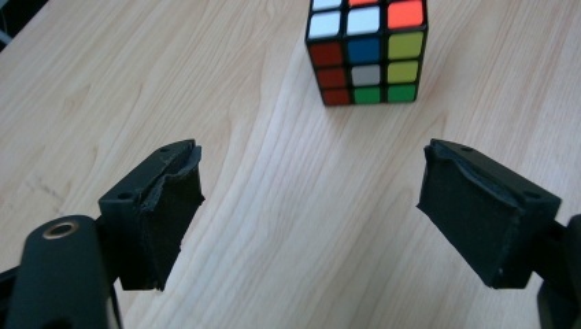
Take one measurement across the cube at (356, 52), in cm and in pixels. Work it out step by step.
Physical span ≈ 5.6 cm
Opposite edges: (308, 52), (424, 52)
Span in the image = 424 − 308 = 116 px
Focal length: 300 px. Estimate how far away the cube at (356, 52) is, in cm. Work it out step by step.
Depth = focal length × physical span / span in the image = 300 × 5.6 / 116 = 14.5 cm
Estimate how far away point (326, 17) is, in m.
0.147
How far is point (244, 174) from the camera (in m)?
0.189
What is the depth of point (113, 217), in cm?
6.8
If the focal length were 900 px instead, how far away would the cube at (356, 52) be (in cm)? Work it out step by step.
Depth = focal length × physical span / span in the image = 900 × 5.6 / 116 = 43.4 cm
